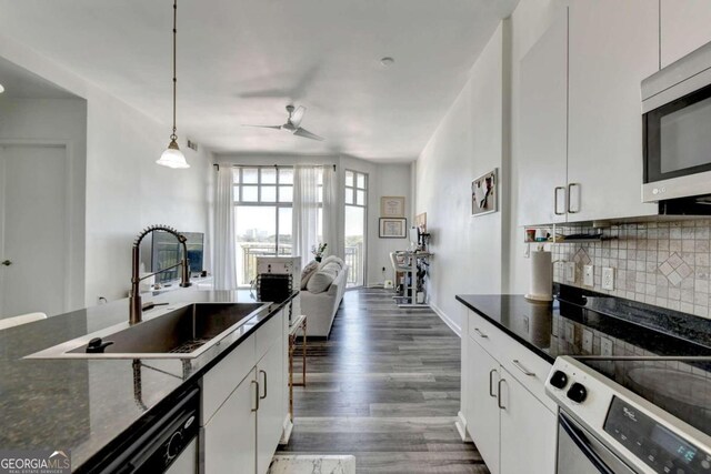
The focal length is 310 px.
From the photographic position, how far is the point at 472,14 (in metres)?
2.47

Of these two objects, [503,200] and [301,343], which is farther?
[301,343]

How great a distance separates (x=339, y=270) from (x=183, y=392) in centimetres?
415

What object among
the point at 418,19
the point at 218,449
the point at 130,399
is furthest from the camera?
the point at 418,19

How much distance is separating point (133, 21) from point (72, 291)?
2.89 m

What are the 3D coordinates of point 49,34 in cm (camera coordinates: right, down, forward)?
(-271, -179, 273)

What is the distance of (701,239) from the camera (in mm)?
1120

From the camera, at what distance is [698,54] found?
0.79 m

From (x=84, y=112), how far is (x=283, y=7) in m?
2.77

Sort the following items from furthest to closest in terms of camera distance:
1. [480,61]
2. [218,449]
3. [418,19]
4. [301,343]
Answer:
[301,343] → [480,61] → [418,19] → [218,449]

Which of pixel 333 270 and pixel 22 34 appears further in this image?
pixel 333 270

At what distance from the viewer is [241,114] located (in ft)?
15.0

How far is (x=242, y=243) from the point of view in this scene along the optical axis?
22.9 ft

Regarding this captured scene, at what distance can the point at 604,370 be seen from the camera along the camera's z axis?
0.85 meters

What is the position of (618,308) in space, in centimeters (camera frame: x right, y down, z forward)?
(123, 33, 145)

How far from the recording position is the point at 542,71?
1.56 meters

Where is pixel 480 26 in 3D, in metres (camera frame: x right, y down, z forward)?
(1.05, -1.78, 2.61)

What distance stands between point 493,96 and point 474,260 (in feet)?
5.26

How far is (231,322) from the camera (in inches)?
65.6

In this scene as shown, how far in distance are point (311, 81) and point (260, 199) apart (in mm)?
3982

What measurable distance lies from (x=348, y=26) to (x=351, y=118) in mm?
2037

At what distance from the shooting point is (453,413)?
217 cm

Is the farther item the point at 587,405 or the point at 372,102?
the point at 372,102
